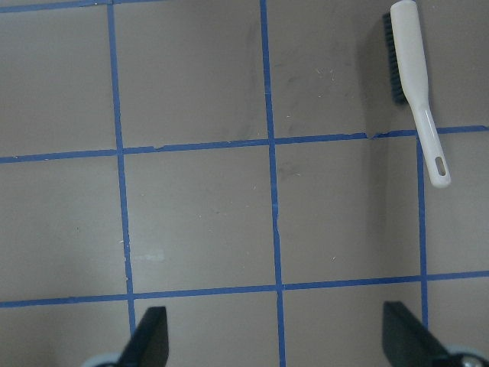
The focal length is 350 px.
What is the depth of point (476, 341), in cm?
58.2
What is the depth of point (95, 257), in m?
0.575
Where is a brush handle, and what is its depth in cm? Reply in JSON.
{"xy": [440, 179], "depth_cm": 47.6}
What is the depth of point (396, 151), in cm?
56.5
